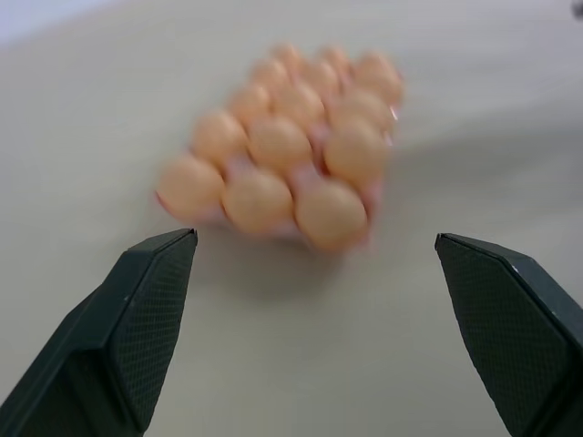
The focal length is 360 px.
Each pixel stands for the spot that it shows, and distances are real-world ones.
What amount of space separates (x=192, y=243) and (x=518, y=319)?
79 mm

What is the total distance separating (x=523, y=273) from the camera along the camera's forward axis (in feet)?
0.225

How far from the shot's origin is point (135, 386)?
0.064 meters

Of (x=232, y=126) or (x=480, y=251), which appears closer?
(x=480, y=251)

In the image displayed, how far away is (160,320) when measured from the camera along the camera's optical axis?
0.243ft

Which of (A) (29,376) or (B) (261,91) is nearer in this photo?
(A) (29,376)

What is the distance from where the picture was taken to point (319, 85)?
26.7cm

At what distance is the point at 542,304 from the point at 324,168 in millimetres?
167

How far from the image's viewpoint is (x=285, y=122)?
0.228 meters

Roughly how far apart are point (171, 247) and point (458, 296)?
0.072 m

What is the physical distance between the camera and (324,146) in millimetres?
222

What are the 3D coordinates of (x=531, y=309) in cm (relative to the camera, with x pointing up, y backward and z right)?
(-1.6, -6.3, 4.3)

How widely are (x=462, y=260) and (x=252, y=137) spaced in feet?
0.538

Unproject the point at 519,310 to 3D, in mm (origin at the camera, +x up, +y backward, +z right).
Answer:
(-17, -66, 43)

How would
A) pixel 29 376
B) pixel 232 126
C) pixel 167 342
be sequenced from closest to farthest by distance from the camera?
pixel 29 376, pixel 167 342, pixel 232 126

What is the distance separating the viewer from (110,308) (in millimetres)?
61

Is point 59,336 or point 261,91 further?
point 261,91

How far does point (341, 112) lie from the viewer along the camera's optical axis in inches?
9.27

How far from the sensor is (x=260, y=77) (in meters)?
0.274

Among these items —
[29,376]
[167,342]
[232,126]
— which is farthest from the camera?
[232,126]

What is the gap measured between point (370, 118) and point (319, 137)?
0.035 meters

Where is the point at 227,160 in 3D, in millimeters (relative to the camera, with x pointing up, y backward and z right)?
(38, -227, -40)
